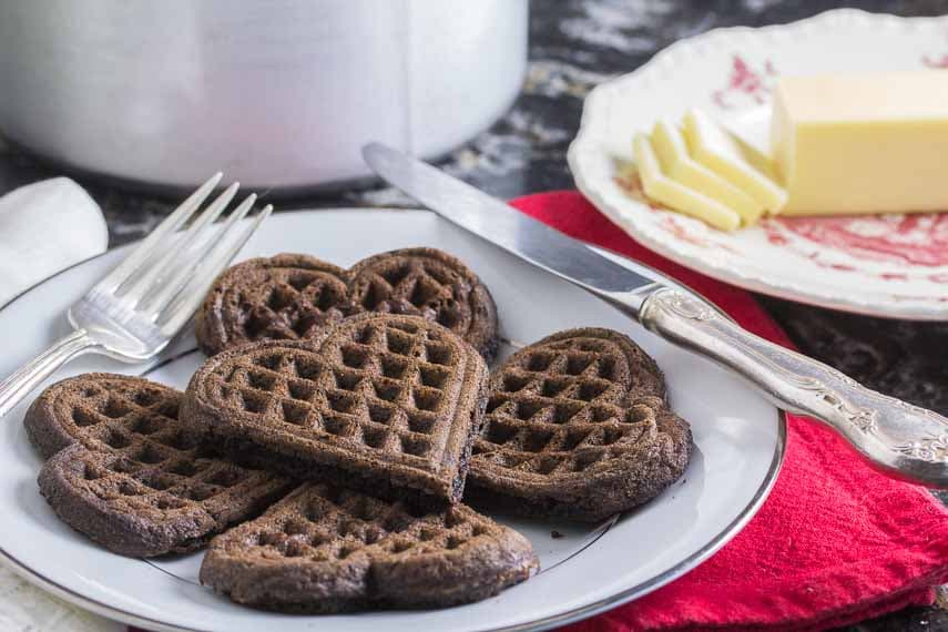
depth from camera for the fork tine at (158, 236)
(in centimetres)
59.9 centimetres.
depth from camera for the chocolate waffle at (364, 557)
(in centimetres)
47.3 centimetres.
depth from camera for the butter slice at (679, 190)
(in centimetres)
65.8 centimetres.
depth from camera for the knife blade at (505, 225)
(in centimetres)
61.4 centimetres.
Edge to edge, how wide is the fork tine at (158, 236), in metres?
0.004 metres.
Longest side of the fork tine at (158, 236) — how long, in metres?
0.053 metres.
